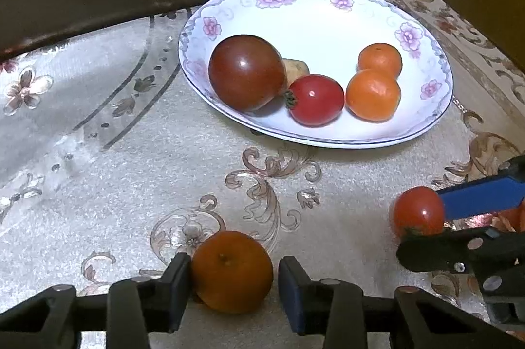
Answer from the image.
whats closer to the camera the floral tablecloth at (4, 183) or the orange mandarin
the orange mandarin
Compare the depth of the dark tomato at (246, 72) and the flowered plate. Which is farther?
the flowered plate
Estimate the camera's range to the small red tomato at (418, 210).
approx. 6.2 in
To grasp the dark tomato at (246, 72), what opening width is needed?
approx. 1.6 in
